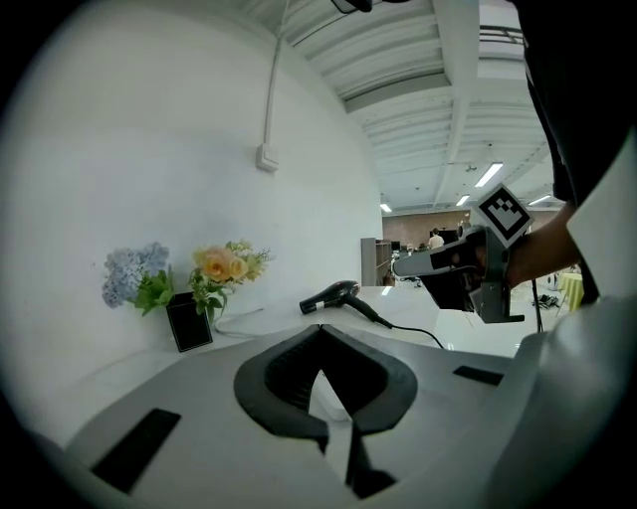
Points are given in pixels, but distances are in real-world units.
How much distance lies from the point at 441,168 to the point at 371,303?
12.824 feet

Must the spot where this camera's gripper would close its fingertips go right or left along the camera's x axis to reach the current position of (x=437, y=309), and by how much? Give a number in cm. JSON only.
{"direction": "right", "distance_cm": 42.6}

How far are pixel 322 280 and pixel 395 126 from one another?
2.491 meters

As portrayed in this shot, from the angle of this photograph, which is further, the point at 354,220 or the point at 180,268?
the point at 354,220

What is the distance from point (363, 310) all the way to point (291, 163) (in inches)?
28.23

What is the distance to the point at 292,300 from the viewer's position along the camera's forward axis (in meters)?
0.632

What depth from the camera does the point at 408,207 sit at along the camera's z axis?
4.256 meters

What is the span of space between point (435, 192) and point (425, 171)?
54.19 inches

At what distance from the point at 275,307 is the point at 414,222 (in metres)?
5.036

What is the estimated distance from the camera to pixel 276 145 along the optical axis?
0.585 metres

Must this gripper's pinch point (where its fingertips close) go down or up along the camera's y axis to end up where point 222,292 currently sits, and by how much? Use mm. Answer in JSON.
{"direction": "down", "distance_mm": 30}

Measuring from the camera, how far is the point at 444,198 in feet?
12.640

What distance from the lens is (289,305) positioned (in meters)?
0.577

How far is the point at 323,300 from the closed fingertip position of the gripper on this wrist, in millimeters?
417

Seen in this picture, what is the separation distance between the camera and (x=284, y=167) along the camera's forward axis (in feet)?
2.068

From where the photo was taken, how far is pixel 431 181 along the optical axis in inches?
129.81

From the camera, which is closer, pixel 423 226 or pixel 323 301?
pixel 323 301

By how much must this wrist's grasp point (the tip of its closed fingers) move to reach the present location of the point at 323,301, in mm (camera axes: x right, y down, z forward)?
(11, 117, 399)

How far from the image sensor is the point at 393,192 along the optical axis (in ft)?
13.406

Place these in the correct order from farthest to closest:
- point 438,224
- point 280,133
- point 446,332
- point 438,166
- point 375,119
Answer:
point 438,224
point 438,166
point 375,119
point 280,133
point 446,332

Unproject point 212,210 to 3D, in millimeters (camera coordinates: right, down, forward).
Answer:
(-325, -131, 396)

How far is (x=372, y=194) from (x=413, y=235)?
10.811 feet

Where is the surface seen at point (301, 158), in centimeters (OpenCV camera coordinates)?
(-9.4, -50.7, 72.5)

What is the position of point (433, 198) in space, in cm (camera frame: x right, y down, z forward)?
(371.0, -177.5, 401.4)

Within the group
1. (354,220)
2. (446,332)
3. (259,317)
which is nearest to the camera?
(446,332)

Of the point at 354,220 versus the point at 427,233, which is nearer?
the point at 354,220

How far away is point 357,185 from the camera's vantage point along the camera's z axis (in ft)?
4.657
